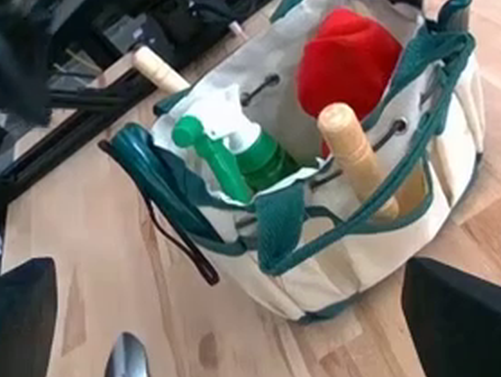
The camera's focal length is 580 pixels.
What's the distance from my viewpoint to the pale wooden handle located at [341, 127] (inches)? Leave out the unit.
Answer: 9.6
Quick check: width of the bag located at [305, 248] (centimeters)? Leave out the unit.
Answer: 21.4
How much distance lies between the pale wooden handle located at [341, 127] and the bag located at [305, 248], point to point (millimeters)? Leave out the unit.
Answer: 72
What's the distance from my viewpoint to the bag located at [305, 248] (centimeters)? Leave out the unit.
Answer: 28.8
